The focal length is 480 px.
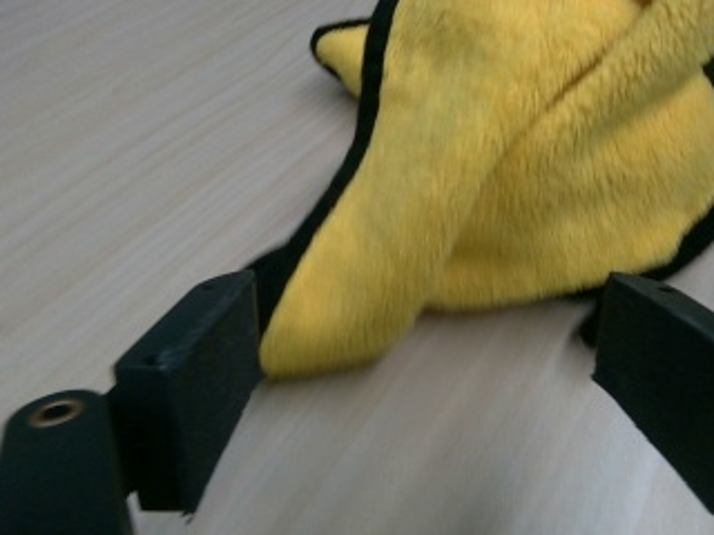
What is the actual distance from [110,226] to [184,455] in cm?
17.8

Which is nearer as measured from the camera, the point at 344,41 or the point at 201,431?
the point at 201,431

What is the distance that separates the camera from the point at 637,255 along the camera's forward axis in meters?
0.143

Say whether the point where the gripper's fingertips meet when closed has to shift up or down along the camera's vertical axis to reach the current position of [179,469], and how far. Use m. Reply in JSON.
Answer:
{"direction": "down", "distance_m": 0.022}

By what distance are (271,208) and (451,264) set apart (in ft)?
0.316

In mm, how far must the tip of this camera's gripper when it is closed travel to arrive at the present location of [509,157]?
50

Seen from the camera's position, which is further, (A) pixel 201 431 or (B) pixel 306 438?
(B) pixel 306 438

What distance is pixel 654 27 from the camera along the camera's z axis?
0.117m

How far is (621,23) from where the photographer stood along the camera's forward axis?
0.121m

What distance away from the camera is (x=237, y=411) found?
3.48 inches

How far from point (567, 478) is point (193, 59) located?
302 mm

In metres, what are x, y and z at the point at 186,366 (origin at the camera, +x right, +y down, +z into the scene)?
(-0.024, 0.014, 0.069)

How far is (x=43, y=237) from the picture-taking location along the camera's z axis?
8.59 inches

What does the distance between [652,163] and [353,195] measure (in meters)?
0.086

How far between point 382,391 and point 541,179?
8.4 centimetres

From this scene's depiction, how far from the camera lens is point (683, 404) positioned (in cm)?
7.4

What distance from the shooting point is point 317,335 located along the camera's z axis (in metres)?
0.152

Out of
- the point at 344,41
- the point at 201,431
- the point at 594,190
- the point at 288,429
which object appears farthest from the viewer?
the point at 344,41

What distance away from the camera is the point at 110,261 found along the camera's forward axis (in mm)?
206

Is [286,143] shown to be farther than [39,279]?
Yes

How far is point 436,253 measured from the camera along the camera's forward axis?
5.47 inches

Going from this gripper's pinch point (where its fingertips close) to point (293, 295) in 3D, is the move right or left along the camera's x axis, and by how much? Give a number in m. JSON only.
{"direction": "left", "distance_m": 0.037}

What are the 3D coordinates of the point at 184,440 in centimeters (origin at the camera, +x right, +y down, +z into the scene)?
(-2.4, 2.4, 6.9)

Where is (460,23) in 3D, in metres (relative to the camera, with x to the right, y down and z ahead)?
(0.029, -0.067, 0.131)

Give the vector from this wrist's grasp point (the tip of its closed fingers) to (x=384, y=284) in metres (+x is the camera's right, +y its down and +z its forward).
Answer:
(-0.009, -0.002, 0.031)

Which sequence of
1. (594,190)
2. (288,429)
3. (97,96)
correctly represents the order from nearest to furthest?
(594,190), (288,429), (97,96)
